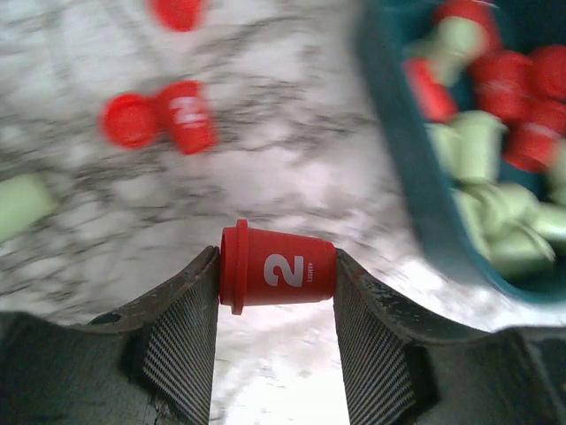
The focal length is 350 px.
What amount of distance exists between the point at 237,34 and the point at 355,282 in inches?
8.62

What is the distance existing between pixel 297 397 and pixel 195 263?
0.446 feet

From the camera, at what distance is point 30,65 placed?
22.5cm

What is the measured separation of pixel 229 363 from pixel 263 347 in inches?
0.87

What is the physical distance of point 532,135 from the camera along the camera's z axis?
24.1 centimetres

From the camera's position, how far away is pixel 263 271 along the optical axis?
0.406 ft

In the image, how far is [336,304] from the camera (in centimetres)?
12.9

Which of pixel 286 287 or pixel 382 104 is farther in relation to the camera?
pixel 382 104

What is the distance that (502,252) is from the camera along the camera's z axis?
21.9cm

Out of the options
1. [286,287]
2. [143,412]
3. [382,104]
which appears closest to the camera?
[143,412]

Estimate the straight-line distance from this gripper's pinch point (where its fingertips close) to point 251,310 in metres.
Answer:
0.080

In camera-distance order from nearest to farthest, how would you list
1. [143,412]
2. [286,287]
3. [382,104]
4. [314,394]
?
[143,412]
[286,287]
[314,394]
[382,104]

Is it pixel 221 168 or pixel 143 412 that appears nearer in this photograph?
pixel 143 412

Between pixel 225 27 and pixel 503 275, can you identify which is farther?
pixel 225 27

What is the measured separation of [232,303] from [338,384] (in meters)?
0.128

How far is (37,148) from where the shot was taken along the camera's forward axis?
8.49 inches

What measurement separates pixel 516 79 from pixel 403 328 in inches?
9.94

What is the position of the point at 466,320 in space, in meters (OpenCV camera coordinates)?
(0.127, 0.073, 0.237)

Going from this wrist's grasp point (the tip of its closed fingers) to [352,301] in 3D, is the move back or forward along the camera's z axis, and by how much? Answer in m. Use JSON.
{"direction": "back", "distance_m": 0.049}

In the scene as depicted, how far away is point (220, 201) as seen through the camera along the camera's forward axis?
227mm

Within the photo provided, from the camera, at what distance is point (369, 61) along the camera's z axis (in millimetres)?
235

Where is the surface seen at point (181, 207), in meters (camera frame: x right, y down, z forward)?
(-0.065, -0.004, 0.222)

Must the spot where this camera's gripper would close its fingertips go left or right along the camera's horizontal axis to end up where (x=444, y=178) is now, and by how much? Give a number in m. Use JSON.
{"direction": "right", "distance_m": 0.091}

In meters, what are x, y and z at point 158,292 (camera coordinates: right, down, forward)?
(-0.034, 0.022, 0.095)

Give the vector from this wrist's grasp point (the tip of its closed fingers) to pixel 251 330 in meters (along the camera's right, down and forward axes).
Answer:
(-0.013, 0.054, 0.064)

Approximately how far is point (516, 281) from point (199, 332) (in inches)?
8.36

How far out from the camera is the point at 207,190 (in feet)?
0.743
